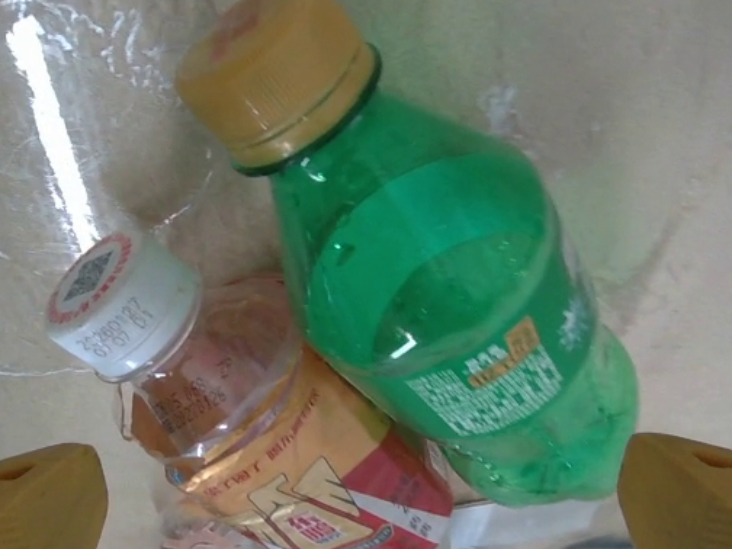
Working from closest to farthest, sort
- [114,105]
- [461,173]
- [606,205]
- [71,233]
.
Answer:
1. [461,173]
2. [114,105]
3. [71,233]
4. [606,205]

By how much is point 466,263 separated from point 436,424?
0.141 ft

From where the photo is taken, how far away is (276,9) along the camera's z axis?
0.083 m

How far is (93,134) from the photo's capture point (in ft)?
0.422

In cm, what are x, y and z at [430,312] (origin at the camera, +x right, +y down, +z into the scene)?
(1.2, 0.7, 10.2)

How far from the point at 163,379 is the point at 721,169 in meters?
0.166

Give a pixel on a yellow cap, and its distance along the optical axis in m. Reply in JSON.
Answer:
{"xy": [279, 71], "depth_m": 0.081}

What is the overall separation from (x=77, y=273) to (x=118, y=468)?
0.127m

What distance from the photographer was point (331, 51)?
8.4 cm

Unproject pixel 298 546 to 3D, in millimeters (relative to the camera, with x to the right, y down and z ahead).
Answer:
(-19, 74, 156)

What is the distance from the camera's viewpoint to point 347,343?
110 mm

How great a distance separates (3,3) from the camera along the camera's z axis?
107 millimetres

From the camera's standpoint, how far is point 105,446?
0.210m

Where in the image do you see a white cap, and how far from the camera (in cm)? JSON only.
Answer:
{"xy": [122, 305], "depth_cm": 11.4}

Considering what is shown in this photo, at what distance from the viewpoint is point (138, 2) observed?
0.111 meters

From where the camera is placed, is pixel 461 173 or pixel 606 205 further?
pixel 606 205

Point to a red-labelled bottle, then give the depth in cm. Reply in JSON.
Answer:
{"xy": [291, 456], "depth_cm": 13.5}

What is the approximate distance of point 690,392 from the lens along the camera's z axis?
0.833 feet

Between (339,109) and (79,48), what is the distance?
2.62 inches

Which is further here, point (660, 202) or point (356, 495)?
point (660, 202)
